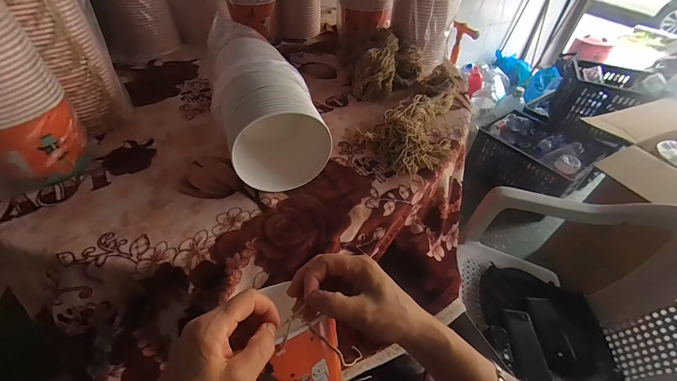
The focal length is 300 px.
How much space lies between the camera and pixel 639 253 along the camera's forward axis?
38.52 inches

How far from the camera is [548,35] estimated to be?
2221 mm

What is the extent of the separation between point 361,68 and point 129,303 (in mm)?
707

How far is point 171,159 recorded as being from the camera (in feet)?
1.981

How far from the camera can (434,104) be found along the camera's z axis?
71.0cm

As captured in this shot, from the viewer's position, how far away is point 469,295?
80.7cm

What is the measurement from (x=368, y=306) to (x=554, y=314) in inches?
30.24

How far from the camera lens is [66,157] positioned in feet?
1.759

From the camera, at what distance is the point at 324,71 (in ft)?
2.984

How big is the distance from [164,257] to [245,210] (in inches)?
5.38

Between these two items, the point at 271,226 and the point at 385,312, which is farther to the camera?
the point at 271,226

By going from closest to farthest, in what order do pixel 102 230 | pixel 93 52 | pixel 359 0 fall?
1. pixel 102 230
2. pixel 93 52
3. pixel 359 0

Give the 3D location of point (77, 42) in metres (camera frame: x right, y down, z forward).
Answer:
(-0.476, -0.270, 0.552)

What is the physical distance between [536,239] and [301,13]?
1439mm

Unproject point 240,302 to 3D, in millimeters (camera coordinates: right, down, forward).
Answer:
(-80, 92, 248)

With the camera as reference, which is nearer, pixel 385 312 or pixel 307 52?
pixel 385 312

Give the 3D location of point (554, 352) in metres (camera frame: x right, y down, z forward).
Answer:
(0.517, 0.388, 0.726)

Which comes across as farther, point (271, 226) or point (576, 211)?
point (576, 211)

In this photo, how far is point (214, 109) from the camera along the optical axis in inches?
22.37

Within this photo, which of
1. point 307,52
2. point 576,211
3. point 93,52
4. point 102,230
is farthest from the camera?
point 307,52

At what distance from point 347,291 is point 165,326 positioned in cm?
37.0

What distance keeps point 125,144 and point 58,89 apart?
145 mm

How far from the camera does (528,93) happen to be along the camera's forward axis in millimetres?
2011
